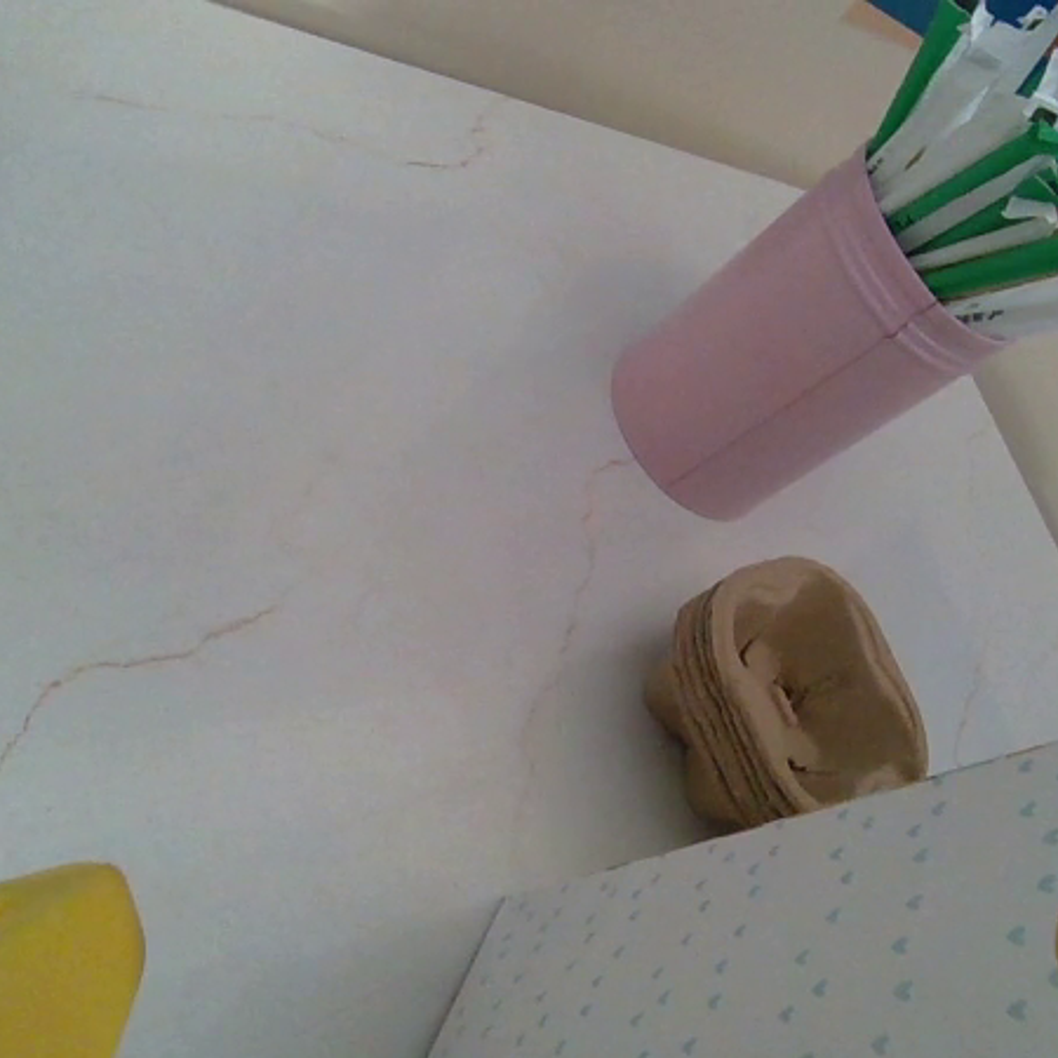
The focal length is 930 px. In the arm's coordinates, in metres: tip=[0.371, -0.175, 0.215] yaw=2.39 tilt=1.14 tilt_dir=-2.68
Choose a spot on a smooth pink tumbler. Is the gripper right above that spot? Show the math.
Smooth pink tumbler: at (819, 335)
Spot straight below the gripper: (115, 1053)
Error right in the picture ≈ 0.174 m
Error up in the picture ≈ 0.256 m
Picture right, in the arm's axes = (cos(yaw), sin(yaw)) = (cos(2.39), sin(2.39)) = (-0.731, 0.683)
Picture up, in the arm's axes = (-sin(yaw), cos(yaw)) = (-0.683, -0.731)
Move = error right × picture right + error up × picture up = 0.174 × (-0.731, 0.683) + 0.256 × (-0.683, -0.731) = (-0.302, -0.068) m
New position = tip + move = (0.371, -0.175) + (-0.302, -0.068) = (0.069, -0.243) m
Length of the move = √((-0.302)² + (-0.068)²) = 0.310 m
Lined up (within 0.02 m)? 0.310 ≥ 0.02, so no
